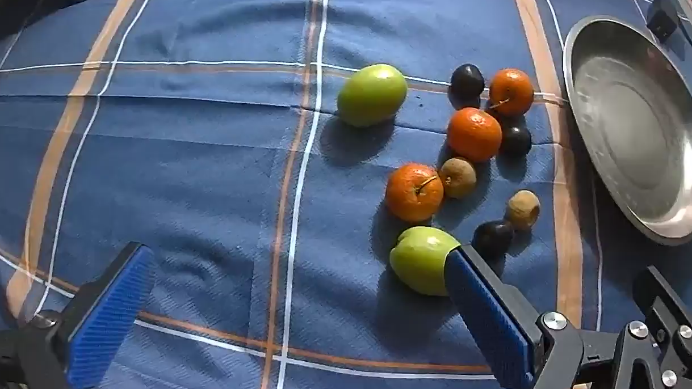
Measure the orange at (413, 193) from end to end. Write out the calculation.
Physical size ≈ 3.7 cm
Endpoints: (409, 222), (419, 163)
Size in pixels = √((419 - 409)² + (222 - 163)²) = 60 px
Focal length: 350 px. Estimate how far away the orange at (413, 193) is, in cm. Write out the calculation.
Distance from the camera = focal length × physical size / size in pixels = 350 × 3.7 / 60 = 21.6 cm
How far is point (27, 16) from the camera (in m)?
0.384
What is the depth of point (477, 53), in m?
0.263
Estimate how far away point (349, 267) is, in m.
0.208
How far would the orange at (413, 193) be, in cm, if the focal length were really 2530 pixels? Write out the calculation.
Distance from the camera = focal length × physical size / size in pixels = 2530 × 3.7 / 60 = 156.0 cm
